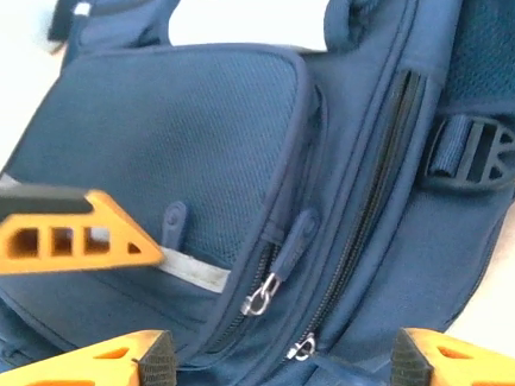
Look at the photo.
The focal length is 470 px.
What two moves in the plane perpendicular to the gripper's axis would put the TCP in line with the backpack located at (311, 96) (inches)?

It's 0.3 in right and 1.0 in up.

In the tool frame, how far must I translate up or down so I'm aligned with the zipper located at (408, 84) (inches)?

You'd move 1.2 in up.

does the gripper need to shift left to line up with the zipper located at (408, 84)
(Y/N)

N.

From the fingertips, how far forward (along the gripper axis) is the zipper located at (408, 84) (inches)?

About 4.0 in along the axis.

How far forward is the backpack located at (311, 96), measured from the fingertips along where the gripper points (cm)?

About 10.1 cm, forward only.

